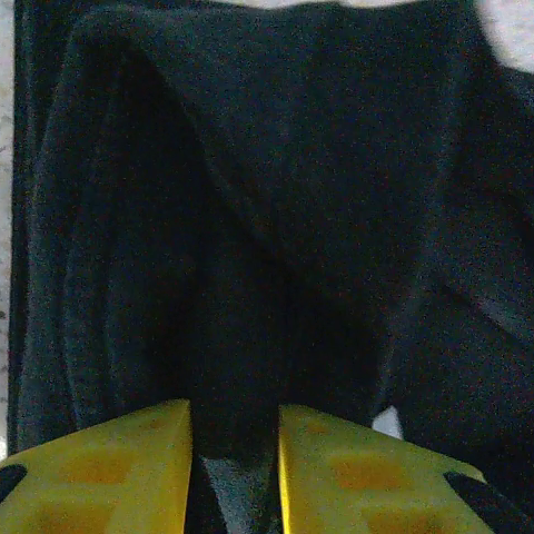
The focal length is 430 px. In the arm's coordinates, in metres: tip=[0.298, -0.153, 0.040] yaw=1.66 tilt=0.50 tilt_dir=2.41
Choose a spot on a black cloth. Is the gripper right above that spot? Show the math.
Black cloth: pixel (369, 210)
Going straight down, the gripper lands at: (224, 412)
Error right in the image ≈ 0.031 m
Error up in the image ≈ 0.046 m
Image right, in the arm's axes = (cos(yaw), sin(yaw)) = (cos(1.66), sin(1.66)) = (-0.089, 0.996)
Image up, in the arm's axes = (-sin(yaw), cos(yaw)) = (-0.996, -0.089)
Move = error right × image right + error up × image up = 0.031 × (-0.089, 0.996) + 0.046 × (-0.996, -0.089) = (-0.049, 0.027) m
New position = tip + move = (0.298, -0.153) + (-0.049, 0.027) = (0.249, -0.126) m
Length of the move = √((-0.049)² + 0.027²) = 0.056 m
Lined up (within 0.02 m)? 0.056 ≥ 0.02, so no
